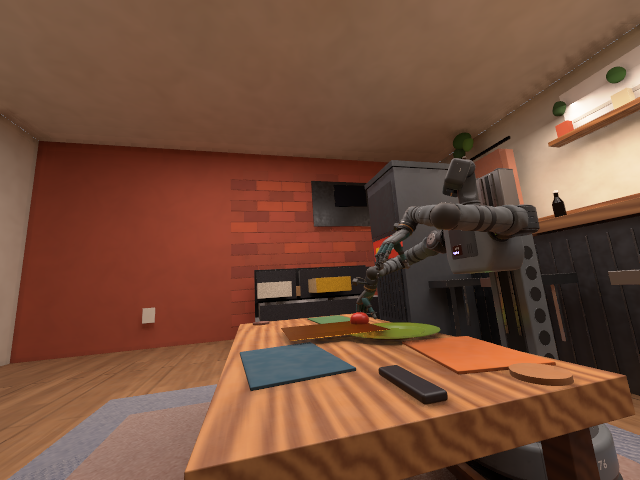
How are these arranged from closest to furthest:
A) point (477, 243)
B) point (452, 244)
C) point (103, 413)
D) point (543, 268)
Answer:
point (477, 243), point (452, 244), point (103, 413), point (543, 268)

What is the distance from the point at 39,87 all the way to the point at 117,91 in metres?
0.758

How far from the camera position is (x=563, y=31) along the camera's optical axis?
2580 millimetres

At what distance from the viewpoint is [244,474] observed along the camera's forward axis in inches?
12.89

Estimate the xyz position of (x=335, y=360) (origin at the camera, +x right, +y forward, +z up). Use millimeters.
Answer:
(42, 708, -324)

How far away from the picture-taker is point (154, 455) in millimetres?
1147

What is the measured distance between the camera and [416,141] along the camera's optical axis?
4451 millimetres

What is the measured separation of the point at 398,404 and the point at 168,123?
424.6cm

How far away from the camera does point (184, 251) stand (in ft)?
13.017

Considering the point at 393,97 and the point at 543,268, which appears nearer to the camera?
the point at 543,268

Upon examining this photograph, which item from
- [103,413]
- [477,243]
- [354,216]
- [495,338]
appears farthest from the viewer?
[354,216]

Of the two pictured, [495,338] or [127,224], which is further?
[127,224]

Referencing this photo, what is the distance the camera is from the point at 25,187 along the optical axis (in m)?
3.530

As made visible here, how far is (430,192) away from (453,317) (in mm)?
1181

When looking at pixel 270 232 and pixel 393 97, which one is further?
pixel 270 232

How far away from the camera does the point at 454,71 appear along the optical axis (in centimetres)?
299.2

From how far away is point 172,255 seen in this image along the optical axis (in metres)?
3.917

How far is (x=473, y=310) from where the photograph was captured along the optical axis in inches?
96.58

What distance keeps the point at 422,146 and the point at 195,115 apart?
3.634m

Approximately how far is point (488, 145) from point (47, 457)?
5527 mm

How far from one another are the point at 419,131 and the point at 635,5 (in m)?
2.228

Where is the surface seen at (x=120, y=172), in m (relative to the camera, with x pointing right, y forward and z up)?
(-2.996, 3.952, 1.014)

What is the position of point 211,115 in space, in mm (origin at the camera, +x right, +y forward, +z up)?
(-1430, 3468, 1641)
